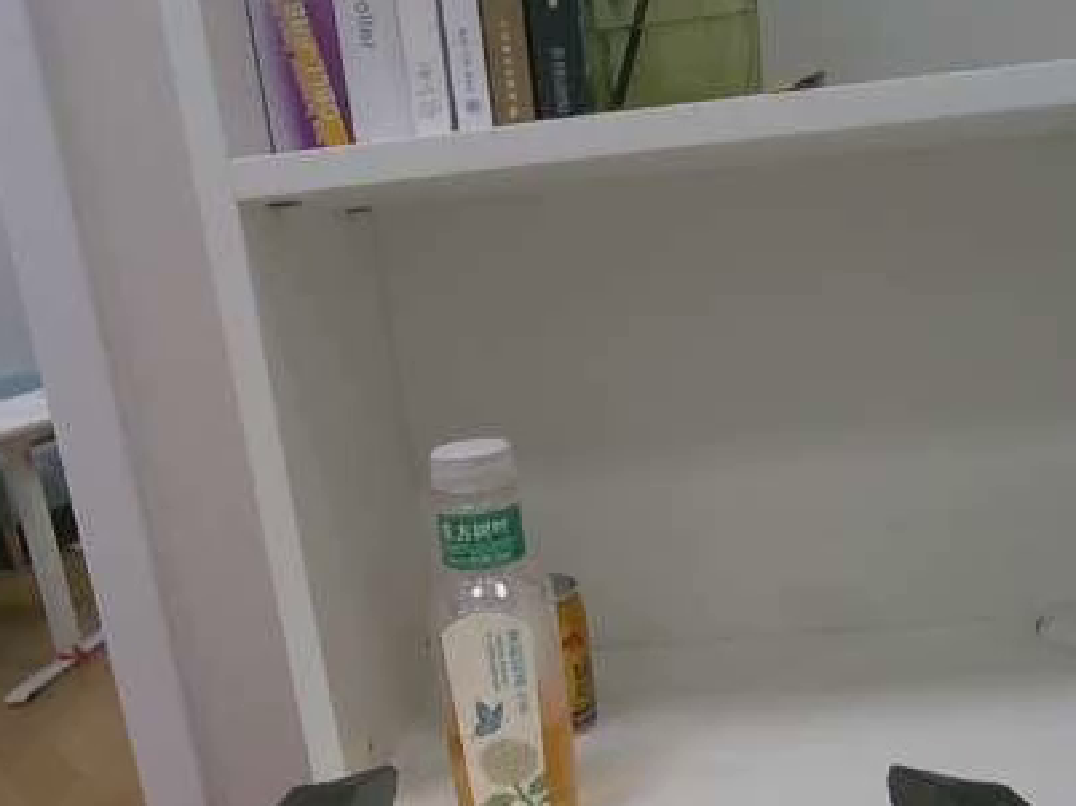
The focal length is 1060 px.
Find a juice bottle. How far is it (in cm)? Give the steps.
Location: (493, 617)
Edge pixels: (440, 649), (557, 635)
Apparent span = √((557 - 440)² + (649 - 635)²) = 118 px
True span ≈ 5.7 cm
Depth = focal length × true span / apparent span = 1060 × 5.7 / 118 = 51.2 cm
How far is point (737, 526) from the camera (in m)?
0.752
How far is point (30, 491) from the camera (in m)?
2.812
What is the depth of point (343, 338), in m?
0.618
